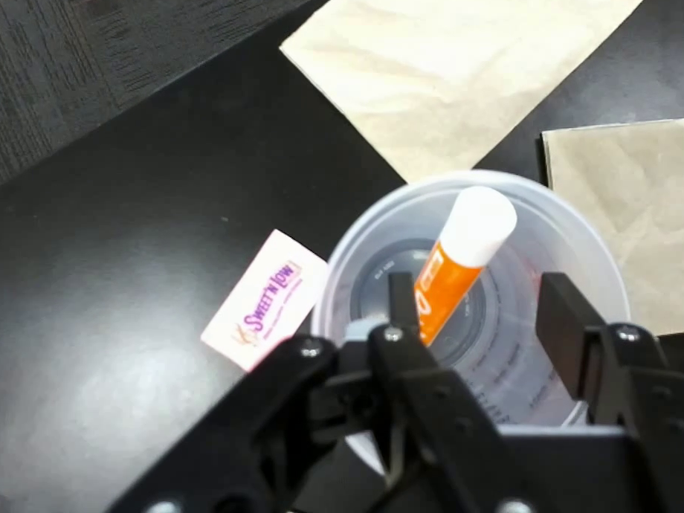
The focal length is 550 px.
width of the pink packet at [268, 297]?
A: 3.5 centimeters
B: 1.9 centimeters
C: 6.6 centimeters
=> A
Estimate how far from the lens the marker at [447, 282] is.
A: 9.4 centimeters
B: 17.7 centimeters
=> B
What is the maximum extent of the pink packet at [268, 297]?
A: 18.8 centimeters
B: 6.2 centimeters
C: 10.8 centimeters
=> B
